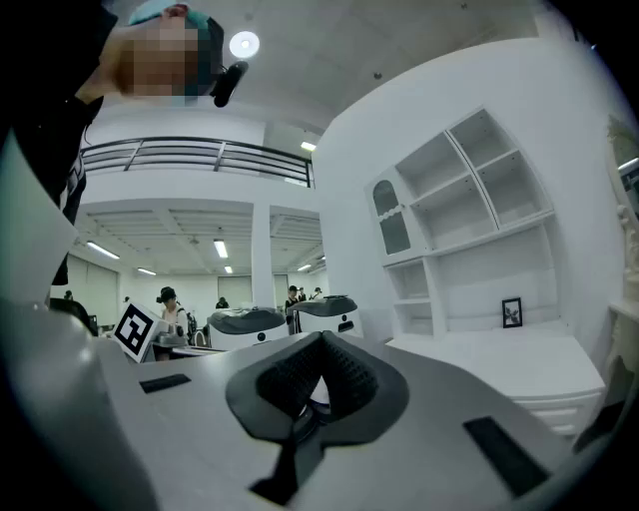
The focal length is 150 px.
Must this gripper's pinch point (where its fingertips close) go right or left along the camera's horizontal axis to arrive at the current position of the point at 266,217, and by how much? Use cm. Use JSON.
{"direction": "left", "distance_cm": 79.7}

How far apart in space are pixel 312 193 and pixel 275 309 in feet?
7.03

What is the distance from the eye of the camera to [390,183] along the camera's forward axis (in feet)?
3.31

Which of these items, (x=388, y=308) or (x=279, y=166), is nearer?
(x=388, y=308)

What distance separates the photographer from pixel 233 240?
3.36m

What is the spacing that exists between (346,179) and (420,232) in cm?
141.0

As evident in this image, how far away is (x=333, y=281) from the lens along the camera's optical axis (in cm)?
209.4

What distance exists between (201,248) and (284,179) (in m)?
2.89

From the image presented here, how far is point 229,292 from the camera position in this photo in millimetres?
4694

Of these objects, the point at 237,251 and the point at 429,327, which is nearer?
the point at 429,327

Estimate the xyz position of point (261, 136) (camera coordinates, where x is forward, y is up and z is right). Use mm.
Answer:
(2784, 2830, -1425)

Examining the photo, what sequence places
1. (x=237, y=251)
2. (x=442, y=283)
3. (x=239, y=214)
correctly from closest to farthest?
(x=442, y=283) → (x=239, y=214) → (x=237, y=251)

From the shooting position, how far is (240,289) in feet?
16.11

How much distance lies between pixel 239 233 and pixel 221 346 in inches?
113.16

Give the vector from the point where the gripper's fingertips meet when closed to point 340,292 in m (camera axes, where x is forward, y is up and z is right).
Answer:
(1.849, -0.404, 0.248)

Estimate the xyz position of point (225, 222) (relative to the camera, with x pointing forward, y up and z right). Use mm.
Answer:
(2634, 720, -1926)

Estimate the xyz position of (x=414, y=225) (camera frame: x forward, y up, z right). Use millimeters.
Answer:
(866, 214, 588)

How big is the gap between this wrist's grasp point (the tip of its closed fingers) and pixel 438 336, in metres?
1.03

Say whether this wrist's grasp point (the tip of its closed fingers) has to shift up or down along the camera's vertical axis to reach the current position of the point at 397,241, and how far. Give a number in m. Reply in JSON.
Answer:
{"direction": "up", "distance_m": 0.174}

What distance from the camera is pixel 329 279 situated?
2175 millimetres

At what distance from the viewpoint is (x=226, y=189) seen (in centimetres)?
175.7

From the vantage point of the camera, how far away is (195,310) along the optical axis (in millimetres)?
4074

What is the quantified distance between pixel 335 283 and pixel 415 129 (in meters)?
2.00

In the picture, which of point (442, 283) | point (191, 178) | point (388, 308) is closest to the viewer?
point (442, 283)

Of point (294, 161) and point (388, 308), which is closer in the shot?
point (388, 308)

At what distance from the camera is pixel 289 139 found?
3460mm

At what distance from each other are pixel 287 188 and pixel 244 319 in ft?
6.91
